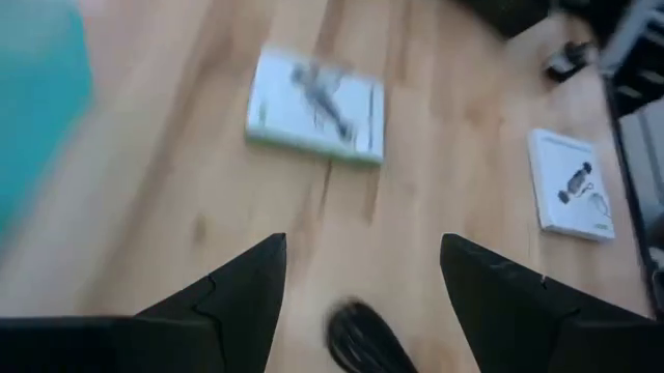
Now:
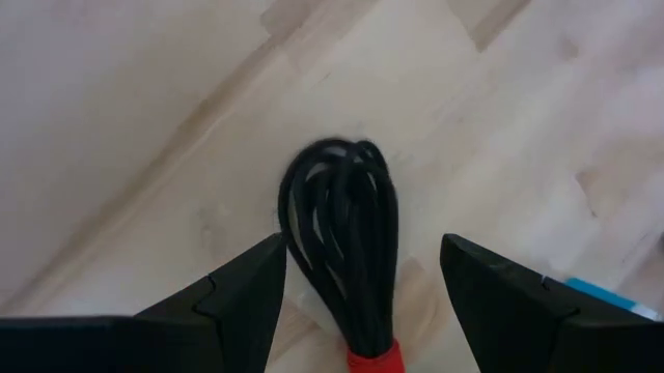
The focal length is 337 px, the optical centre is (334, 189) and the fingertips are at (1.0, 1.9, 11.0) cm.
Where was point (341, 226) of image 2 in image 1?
[365, 346]
